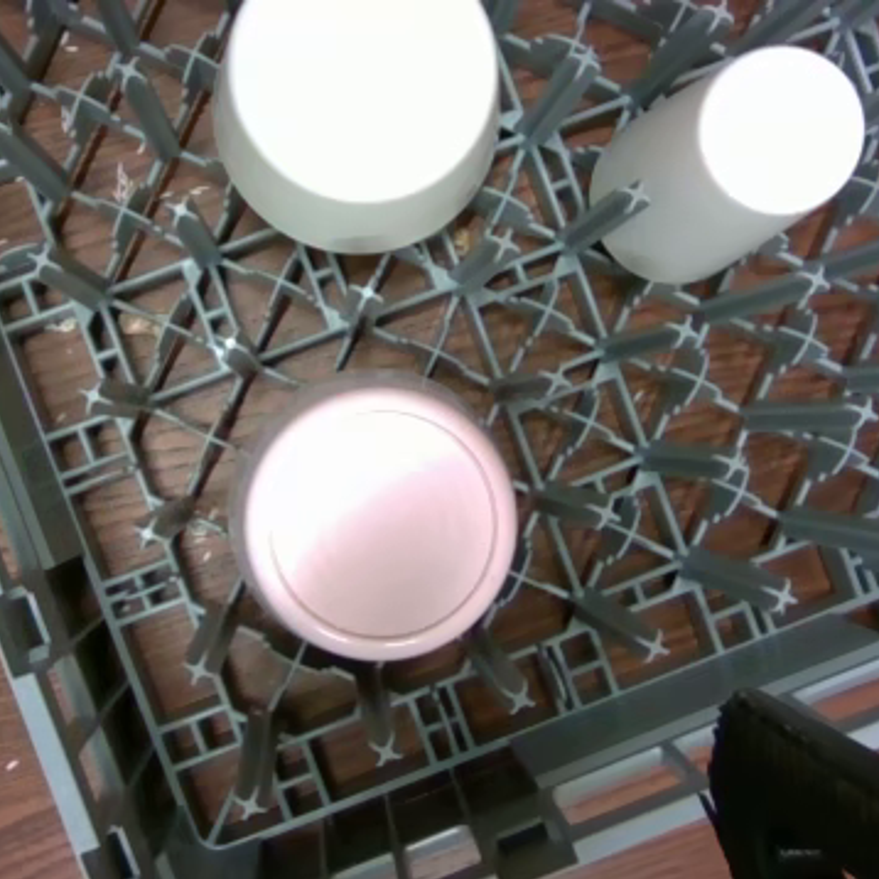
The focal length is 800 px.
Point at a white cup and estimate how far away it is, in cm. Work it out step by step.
Location: (737, 151)
Edges: (682, 92), (772, 235)
Apparent size = sqrt((772 - 682)**2 + (235 - 92)**2) = 169 px
Physical size ~ 5.9 cm
Depth = focal length * physical size / apparent size = 800 * 5.9 / 169 = 27.9 cm
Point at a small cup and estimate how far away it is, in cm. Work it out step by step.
Location: (371, 514)
Edges: (277, 419), (477, 619)
Apparent size = sqrt((477 - 277)**2 + (619 - 419)**2) = 283 px
Physical size ~ 10.1 cm
Depth = focal length * physical size / apparent size = 800 * 10.1 / 283 = 28.6 cm
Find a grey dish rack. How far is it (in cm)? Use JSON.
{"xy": [809, 443], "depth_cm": 37.2}
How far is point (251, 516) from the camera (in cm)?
28.4
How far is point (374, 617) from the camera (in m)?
0.284
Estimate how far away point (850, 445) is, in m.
0.358
